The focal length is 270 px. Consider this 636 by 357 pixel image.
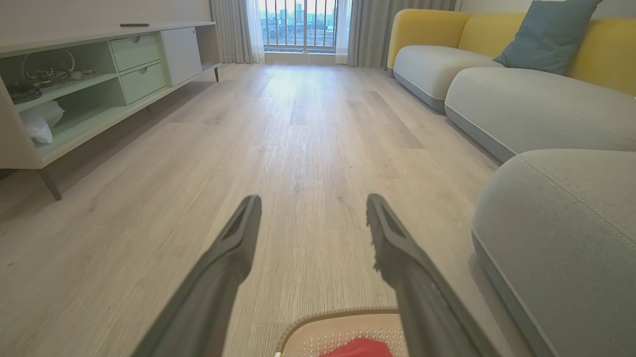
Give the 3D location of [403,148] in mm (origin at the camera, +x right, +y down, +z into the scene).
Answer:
(440, -156, 1379)

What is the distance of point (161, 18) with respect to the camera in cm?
210.8

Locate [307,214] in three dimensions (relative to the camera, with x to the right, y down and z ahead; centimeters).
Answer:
(-3.6, 12.2, 91.4)

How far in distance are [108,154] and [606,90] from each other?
2246 millimetres

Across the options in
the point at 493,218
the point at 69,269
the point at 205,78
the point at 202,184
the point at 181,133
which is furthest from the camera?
the point at 205,78

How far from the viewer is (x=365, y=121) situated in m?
1.721

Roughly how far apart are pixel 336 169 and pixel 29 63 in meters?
1.223

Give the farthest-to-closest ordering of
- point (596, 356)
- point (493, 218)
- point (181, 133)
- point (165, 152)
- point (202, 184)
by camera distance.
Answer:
point (181, 133), point (165, 152), point (202, 184), point (493, 218), point (596, 356)

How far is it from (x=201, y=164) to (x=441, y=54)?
72.31 inches

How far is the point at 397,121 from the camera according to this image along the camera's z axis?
5.689 feet

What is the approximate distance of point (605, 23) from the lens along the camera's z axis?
1.256m

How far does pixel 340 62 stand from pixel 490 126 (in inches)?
110.12

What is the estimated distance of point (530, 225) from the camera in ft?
1.629

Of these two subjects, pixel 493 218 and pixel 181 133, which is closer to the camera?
pixel 493 218

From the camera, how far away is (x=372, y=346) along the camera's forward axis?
473mm

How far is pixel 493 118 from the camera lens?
126.0 cm

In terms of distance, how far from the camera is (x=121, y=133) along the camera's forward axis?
1.449 metres

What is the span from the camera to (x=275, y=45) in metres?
3.658

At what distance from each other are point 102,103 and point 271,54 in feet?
8.922

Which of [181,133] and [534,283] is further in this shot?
[181,133]

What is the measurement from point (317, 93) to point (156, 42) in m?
1.225

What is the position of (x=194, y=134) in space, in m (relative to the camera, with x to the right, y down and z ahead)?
(-0.679, -0.244, 1.470)
